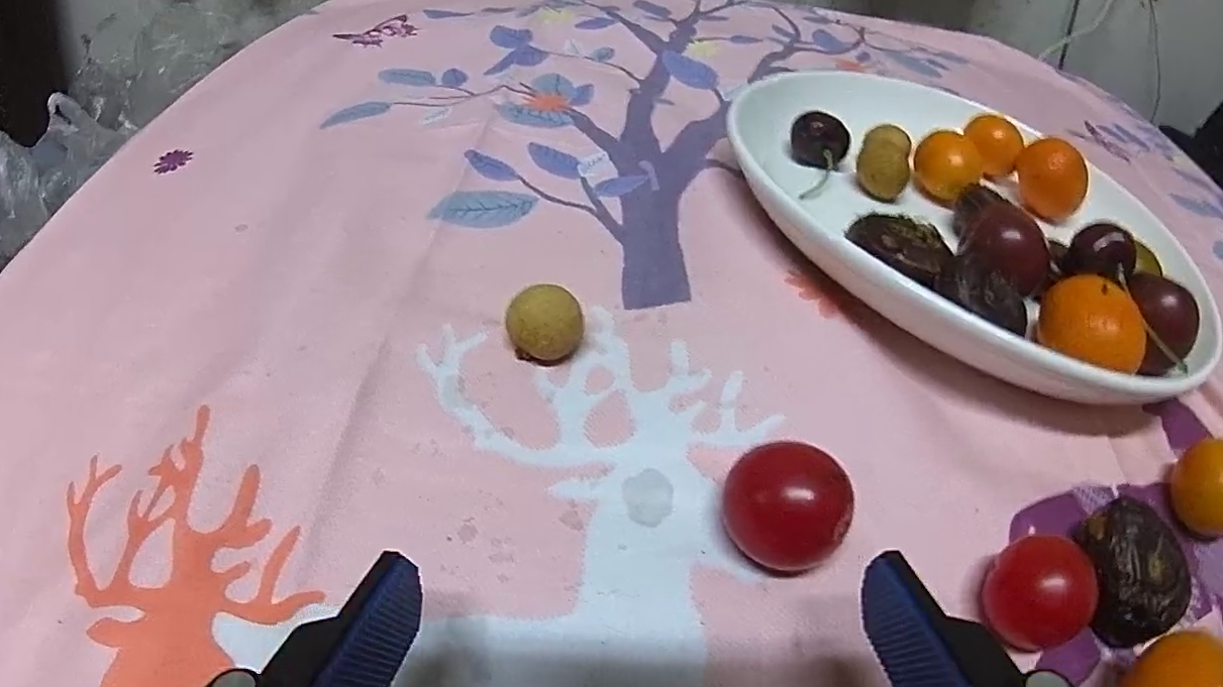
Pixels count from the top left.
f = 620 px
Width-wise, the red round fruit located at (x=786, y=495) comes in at 3.1 centimeters.
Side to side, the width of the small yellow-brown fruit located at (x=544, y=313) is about 2.3 centimeters.
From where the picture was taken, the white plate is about 27.3 centimeters away.
